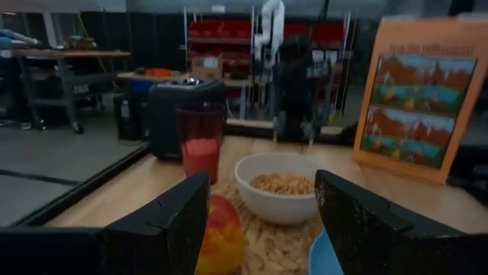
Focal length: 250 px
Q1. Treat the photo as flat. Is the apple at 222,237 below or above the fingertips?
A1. below

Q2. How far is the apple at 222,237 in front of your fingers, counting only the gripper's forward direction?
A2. 11 cm

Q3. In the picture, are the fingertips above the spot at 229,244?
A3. yes

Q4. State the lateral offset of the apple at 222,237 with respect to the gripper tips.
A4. 3 cm left

